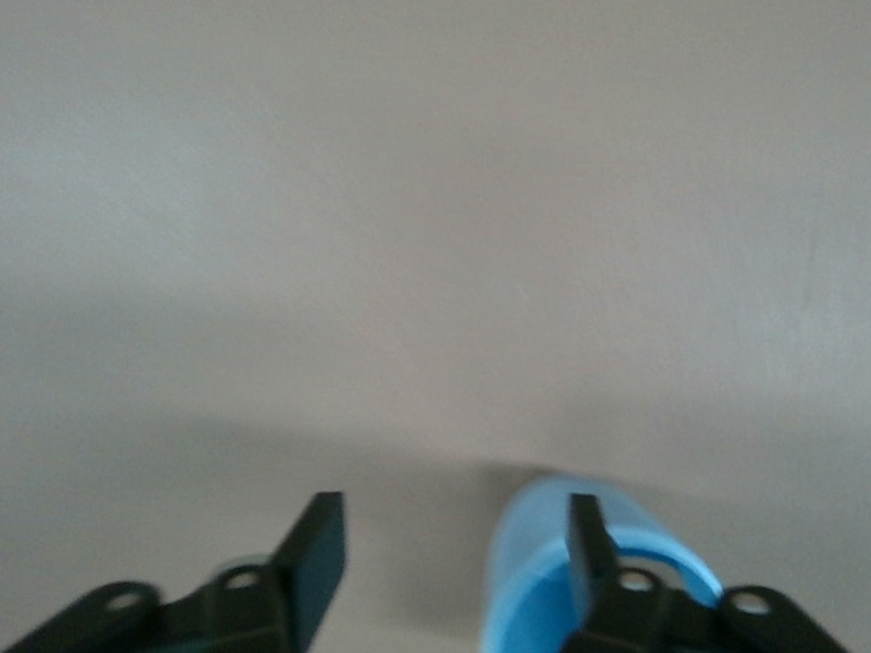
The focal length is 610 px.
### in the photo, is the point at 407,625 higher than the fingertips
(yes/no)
No.

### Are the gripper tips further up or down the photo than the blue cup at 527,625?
The gripper tips are further up in the photo.

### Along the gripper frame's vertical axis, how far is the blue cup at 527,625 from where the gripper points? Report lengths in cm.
Go 4.1 cm down.

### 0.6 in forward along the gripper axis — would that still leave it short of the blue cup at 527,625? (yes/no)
yes

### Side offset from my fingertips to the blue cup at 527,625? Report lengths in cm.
Probably 2.2 cm to the right.

